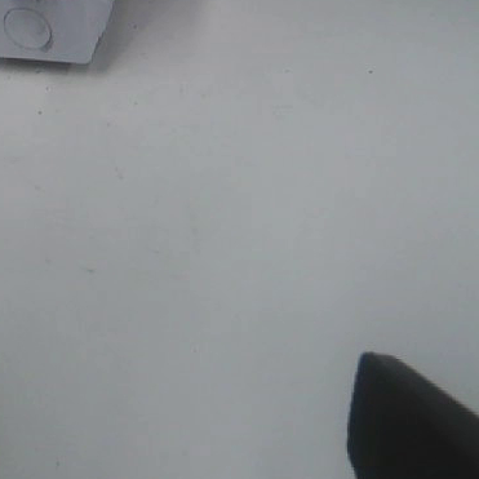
Depth to the microwave seen at (30, 4), please.
about 47.4cm
How far should you strafe to line up with the microwave seen at (30, 4)?
9.3cm left
Tell me whether the microwave seen at (30, 4) is above or below the gripper axis in the wrist view, and how far.
6.0cm up
